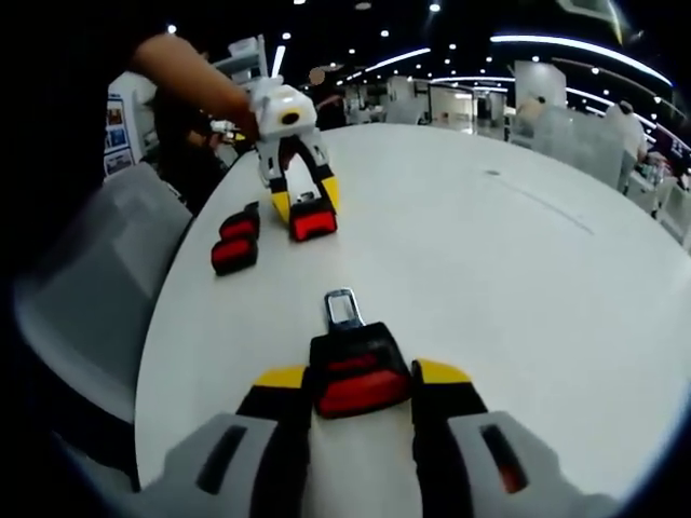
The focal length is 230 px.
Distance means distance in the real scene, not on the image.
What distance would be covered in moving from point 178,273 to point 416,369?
30.5 cm

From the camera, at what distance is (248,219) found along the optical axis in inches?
10.24

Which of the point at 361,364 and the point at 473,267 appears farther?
the point at 473,267

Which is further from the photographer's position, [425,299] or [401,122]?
[401,122]

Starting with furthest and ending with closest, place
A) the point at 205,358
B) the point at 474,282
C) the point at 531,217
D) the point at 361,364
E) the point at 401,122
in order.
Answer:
the point at 401,122, the point at 531,217, the point at 474,282, the point at 205,358, the point at 361,364

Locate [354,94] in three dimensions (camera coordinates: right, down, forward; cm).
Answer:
(5.8, -448.0, 477.4)

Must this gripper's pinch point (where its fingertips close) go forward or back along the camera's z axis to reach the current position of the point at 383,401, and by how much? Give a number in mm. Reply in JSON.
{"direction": "back", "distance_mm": 31}

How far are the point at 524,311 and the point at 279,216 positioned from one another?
0.324 metres

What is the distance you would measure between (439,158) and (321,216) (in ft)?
1.396

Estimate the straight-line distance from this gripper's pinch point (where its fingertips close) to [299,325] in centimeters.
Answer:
5.9

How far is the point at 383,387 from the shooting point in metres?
0.096

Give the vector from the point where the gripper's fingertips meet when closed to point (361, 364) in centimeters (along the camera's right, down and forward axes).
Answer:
(0.0, -1.3, -2.2)

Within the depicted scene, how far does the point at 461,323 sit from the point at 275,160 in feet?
0.917

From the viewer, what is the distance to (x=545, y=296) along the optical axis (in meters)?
0.146

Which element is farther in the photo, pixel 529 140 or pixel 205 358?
pixel 529 140

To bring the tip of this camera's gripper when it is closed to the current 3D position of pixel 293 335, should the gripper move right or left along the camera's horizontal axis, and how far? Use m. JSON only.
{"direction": "left", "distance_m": 0.047}

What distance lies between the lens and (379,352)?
0.110 m

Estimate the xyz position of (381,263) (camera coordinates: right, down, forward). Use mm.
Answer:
(27, -1, 208)

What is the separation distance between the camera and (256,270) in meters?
0.224

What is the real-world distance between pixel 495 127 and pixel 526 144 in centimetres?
288.5

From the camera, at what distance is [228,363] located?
13.9cm

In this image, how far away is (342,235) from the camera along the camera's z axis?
0.834ft

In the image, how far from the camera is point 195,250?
285 mm

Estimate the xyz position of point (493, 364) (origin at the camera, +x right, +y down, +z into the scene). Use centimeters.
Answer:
(9.1, 6.4, 11.6)

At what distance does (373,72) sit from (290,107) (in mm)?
6337

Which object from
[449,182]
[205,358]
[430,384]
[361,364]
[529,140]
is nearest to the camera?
[430,384]

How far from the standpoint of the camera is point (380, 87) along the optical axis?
455.3 centimetres
